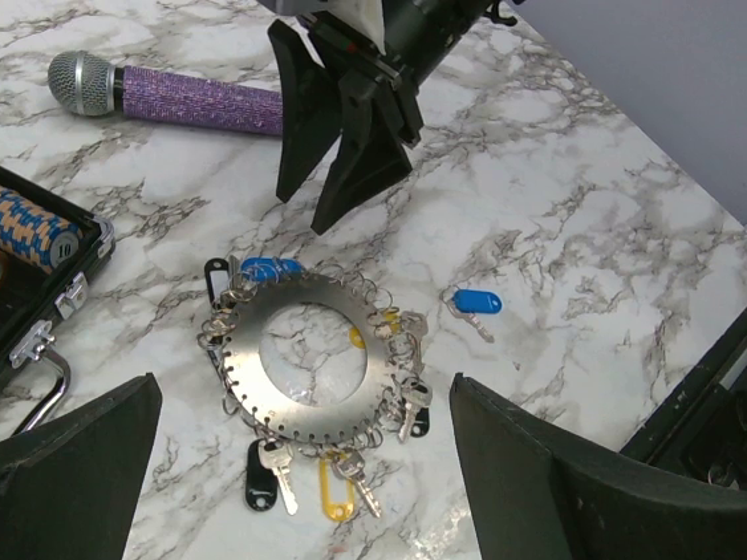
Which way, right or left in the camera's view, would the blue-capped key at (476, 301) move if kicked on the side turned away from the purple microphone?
left

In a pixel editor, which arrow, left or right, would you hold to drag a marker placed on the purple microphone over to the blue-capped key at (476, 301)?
right

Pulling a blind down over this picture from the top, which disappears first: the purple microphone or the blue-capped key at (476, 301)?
the purple microphone

